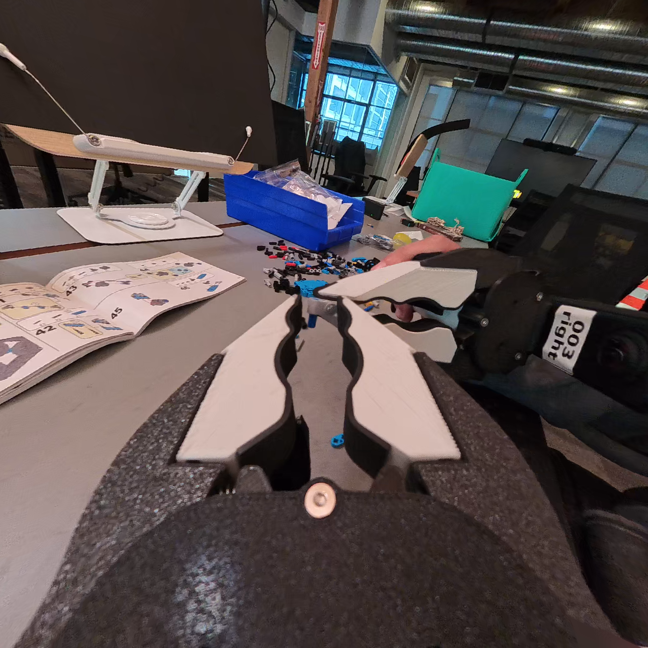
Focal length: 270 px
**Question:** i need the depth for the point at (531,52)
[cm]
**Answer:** 413.4

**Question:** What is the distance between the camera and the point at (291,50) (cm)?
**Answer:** 473.4

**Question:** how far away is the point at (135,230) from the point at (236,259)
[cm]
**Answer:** 17.4

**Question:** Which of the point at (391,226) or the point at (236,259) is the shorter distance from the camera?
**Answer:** point at (236,259)

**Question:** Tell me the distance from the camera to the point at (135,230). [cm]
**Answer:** 46.1

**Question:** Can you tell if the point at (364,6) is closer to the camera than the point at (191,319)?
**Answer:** No

